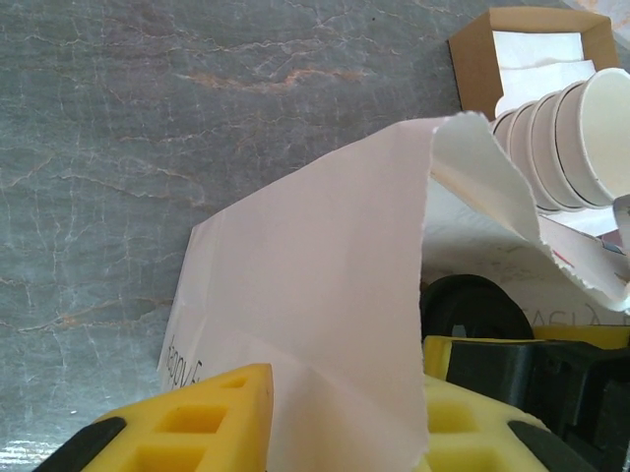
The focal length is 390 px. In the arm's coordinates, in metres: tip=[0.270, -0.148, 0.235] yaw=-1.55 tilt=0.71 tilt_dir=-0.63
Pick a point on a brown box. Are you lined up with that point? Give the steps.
Brown box: at (472, 49)
Going straight down, the gripper lands at: (182, 307)
Offset right in the picture ≈ 0.280 m
Offset up in the picture ≈ 0.256 m
Picture right, in the arm's axes = (cos(yaw), sin(yaw)) = (cos(-1.55), sin(-1.55)) = (0.021, -1.000)
Picture up, in the arm's axes = (-sin(yaw), cos(yaw)) = (1.000, 0.021)
Move = offset right × picture right + offset up × picture up = 0.280 × (0.021, -1.000) + 0.256 × (1.000, 0.021) = (0.262, -0.275) m
Goal = tip + move = (0.270, -0.148) + (0.262, -0.275) = (0.532, -0.423) m
Distance to move = √(0.262² + (-0.275)²) = 0.380 m
Lined up (within 0.02 m)? 0.380 ≥ 0.02, so no
